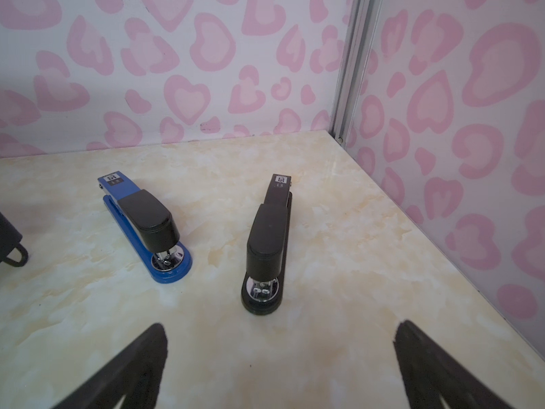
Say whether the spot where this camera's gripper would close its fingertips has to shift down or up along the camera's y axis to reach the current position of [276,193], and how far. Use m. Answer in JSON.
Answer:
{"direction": "up", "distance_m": 0.062}

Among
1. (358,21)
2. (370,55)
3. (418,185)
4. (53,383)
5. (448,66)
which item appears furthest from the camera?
(370,55)

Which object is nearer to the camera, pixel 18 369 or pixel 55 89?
pixel 18 369

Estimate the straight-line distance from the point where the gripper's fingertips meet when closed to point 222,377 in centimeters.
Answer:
9.9

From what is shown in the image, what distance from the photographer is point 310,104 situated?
460 millimetres

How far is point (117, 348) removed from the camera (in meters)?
0.17

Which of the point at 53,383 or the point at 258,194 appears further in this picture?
the point at 258,194

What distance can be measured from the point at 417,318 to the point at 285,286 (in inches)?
4.62

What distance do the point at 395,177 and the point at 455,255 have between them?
0.463ft

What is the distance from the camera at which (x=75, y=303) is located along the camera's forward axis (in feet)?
0.65

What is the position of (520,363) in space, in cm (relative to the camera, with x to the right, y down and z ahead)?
(19.5, 11.6, 17.1)

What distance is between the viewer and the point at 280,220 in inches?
7.51

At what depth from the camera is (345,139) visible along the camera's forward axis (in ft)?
1.62

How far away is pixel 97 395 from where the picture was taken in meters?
0.06

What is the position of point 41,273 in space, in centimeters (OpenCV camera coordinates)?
(-21.2, 5.9, 21.5)

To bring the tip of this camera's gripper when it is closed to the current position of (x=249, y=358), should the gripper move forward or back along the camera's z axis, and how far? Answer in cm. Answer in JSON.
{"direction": "forward", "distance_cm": 7.6}

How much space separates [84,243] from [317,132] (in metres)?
0.39

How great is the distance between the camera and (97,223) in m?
0.26

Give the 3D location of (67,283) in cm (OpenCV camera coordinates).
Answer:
(-18.3, 6.6, 20.9)

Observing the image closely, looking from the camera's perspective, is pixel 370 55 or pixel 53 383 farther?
pixel 370 55

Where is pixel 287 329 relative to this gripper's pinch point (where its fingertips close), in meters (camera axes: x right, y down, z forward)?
(0.011, 0.044, 0.092)

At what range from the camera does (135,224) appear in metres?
0.19

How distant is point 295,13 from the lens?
36.4cm

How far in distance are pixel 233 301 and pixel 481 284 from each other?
298 mm

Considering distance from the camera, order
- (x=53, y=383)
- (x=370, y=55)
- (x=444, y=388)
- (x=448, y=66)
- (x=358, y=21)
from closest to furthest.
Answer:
(x=444, y=388), (x=53, y=383), (x=448, y=66), (x=358, y=21), (x=370, y=55)

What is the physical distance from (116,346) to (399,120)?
17.03 inches

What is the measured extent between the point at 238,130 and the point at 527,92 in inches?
15.58
